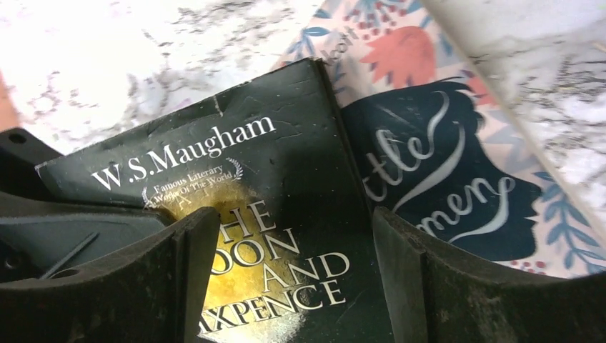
Operator: From the middle of the image, which direction, right or left, should a sideways sweep go so that it reaches the border having never met the floral book near 451,169?
Robot: left
Operator: Should an alarm that triggers when the floral book near 451,169 is left of the gripper in the camera view stay silent?
Robot: yes
